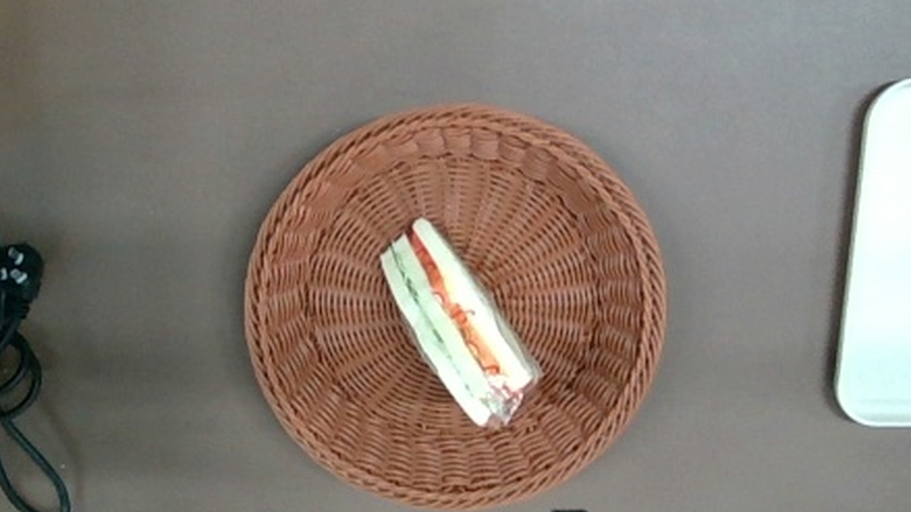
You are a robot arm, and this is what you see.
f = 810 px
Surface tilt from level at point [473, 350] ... 39 deg
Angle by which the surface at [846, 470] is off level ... 0 deg
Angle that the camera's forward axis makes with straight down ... 12 deg
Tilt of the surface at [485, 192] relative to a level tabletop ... 2 deg
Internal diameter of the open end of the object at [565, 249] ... 28 cm
